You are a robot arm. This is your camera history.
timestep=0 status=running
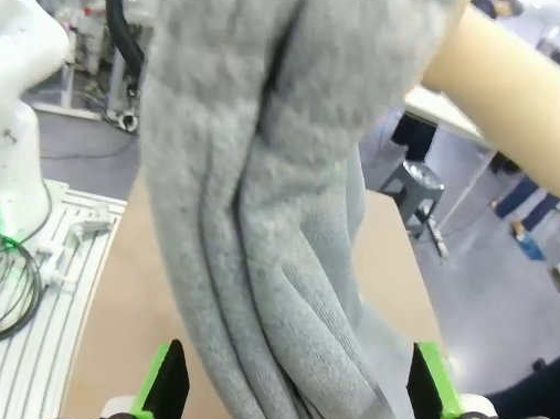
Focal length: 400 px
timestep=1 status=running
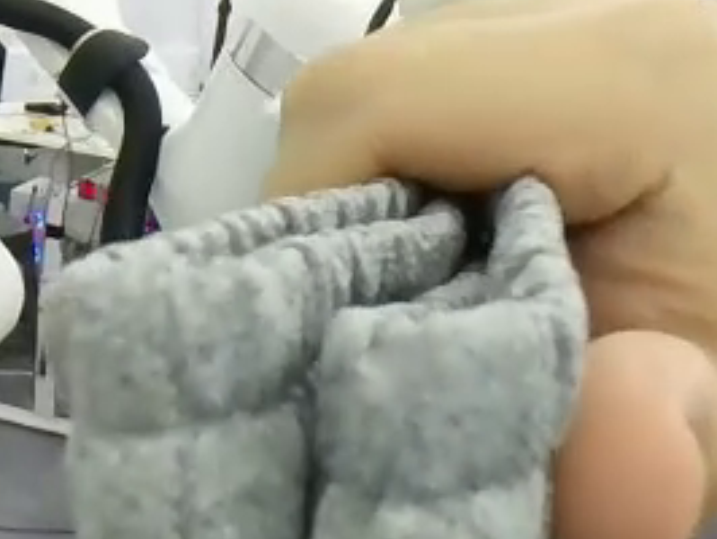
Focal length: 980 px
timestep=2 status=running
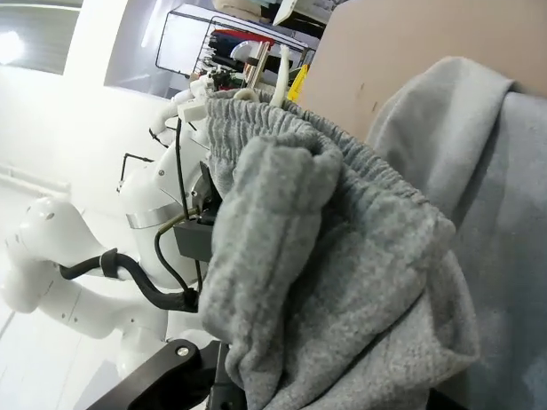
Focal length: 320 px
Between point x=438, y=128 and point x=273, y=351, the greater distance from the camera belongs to point x=438, y=128.
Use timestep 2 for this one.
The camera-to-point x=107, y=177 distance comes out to 4.04 m.
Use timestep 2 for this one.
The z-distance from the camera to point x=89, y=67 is 3.40 m.
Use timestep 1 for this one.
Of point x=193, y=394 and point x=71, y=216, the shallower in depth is point x=193, y=394.
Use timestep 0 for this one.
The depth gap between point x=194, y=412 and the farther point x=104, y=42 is 2.22 m.
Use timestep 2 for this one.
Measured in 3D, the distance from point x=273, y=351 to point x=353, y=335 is 0.02 m.
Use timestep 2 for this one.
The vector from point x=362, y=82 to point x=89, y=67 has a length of 4.22 m.
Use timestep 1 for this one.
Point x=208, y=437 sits 0.07 m from the camera.
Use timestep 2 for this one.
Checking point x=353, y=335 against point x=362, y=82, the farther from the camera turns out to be point x=362, y=82.
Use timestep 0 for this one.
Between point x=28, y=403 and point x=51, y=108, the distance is 2.59 m.
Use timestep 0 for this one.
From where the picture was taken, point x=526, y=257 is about 2.86 m away.
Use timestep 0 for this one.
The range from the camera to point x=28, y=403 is 0.48 m.
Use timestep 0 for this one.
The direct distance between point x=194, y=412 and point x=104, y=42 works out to 2.96 m.
